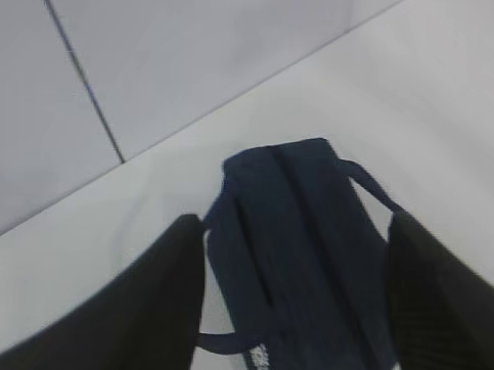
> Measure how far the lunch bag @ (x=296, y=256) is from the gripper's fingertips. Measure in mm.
about 272 mm
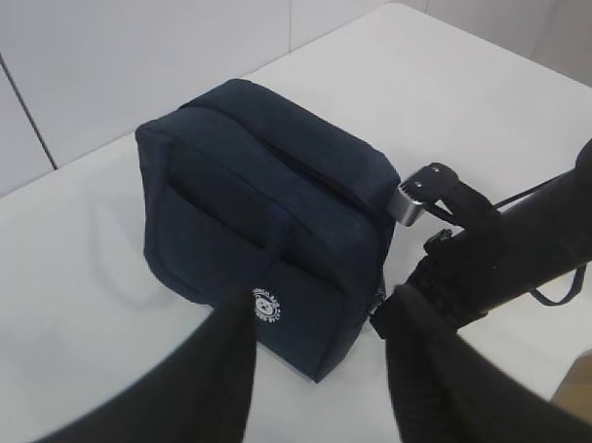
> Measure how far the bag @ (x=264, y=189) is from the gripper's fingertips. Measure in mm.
about 214 mm
